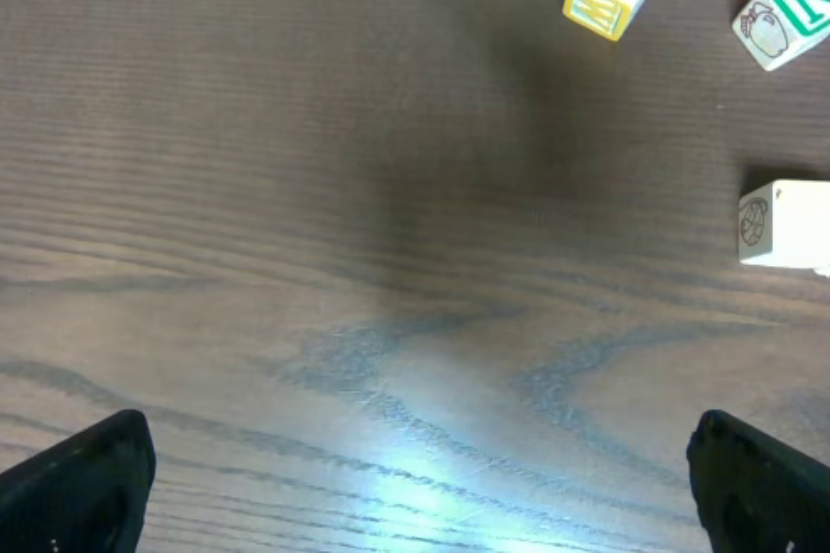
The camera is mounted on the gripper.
- the plain cube located at column 795, row 214 left-right relation to gripper: Right
- the plain cube located at column 795, row 214 distance from viewpoint: 8.2 inches
